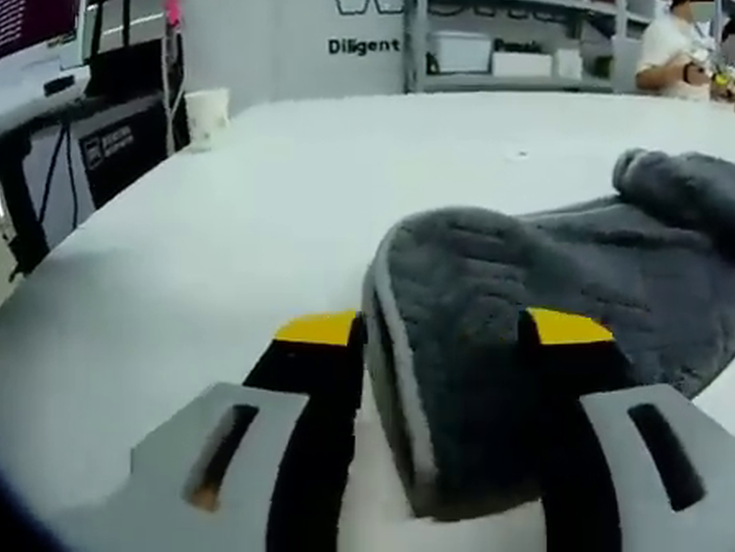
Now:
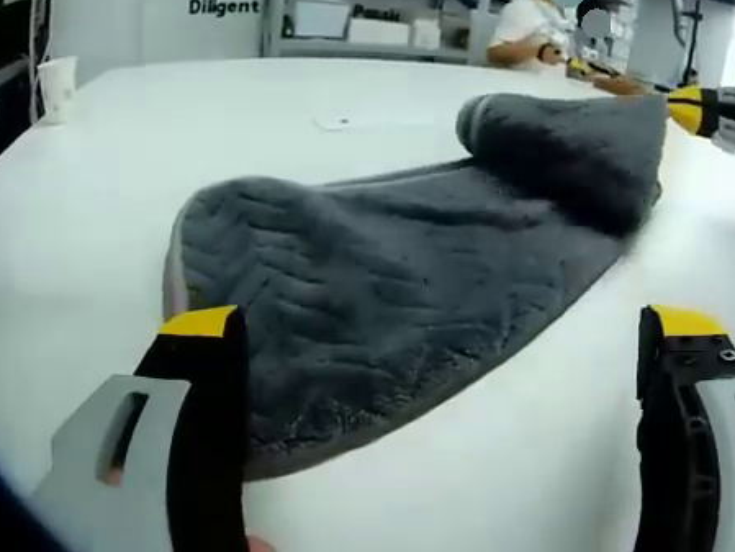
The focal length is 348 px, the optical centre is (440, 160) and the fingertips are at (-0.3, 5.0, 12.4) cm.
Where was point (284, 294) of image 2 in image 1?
[512, 323]
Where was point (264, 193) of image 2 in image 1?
[477, 223]
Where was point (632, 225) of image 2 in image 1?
out of view
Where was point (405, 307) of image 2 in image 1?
[634, 331]
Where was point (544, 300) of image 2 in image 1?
out of view
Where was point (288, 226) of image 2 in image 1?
[507, 257]
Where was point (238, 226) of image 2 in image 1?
[450, 257]
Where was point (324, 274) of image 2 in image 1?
[552, 303]
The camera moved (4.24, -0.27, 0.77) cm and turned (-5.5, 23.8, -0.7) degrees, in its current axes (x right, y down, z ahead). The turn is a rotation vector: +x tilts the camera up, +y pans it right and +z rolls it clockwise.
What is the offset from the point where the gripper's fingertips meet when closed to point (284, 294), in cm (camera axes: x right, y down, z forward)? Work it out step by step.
In image 1: (512, 323)
Lens distortion: too large to triangulate
Depth ≈ 13.9 cm
Right of the camera ≈ -7.2 cm
Down from the camera ≈ 6.1 cm
Offset = (right, down, depth) - fingertips = (-7.2, 6.1, 13.9) - (-0.3, 5.0, 12.4) = (-6.9, 1.1, 1.5) cm
Between the fingers? no
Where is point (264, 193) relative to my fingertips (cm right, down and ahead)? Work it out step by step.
In image 1: (477, 223)
Lens distortion: too large to triangulate
Depth ≈ 18.4 cm
Right of the camera ≈ -10.3 cm
Down from the camera ≈ 1.9 cm
Offset = (right, down, depth) - fingertips = (-10.3, 1.9, 18.4) - (-0.3, 5.0, 12.4) = (-10.0, -3.1, 6.0) cm
Between the fingers? no
